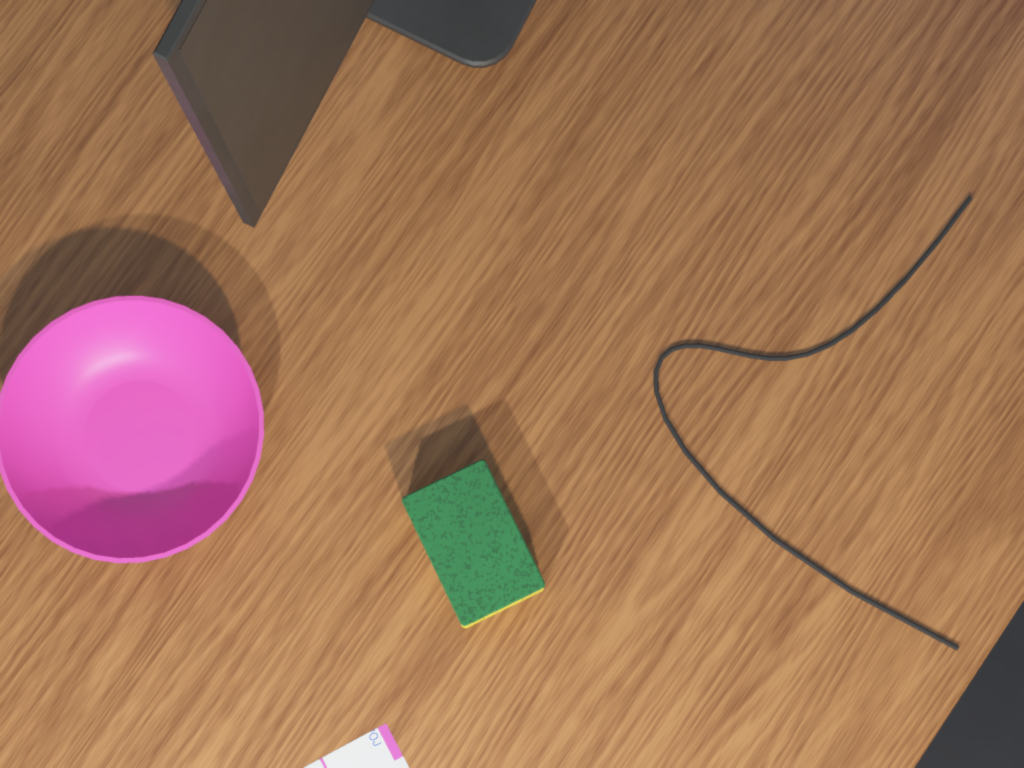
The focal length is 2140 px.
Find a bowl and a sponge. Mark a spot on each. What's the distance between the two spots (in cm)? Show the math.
Bowl: pixel (129, 429), depth ~ 141.7 cm
Sponge: pixel (473, 543), depth ~ 137.3 cm
Gap across the image ~ 24.0 cm
Depth gap = 141.7 - 137.3 = 4.4 cm
Distance = sqrt(gap across the image**2 + depth gap**2) = sqrt(24.0**2 + 4.4**2) = 24.4 cm
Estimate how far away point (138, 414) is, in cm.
141.9
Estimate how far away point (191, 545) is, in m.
1.36
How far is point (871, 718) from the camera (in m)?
1.40
